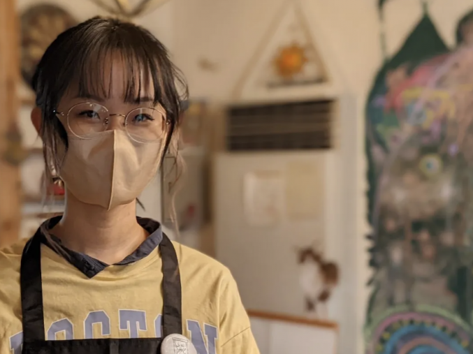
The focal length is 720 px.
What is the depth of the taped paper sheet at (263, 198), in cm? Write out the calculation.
Opposite edges: (263, 170), (263, 225)
Real span ≈ 24.5 cm
Apparent span = 225 - 170 = 55 px
Depth = focal length × real span / apparent span = 720 × 24.5 / 55 = 320.7 cm
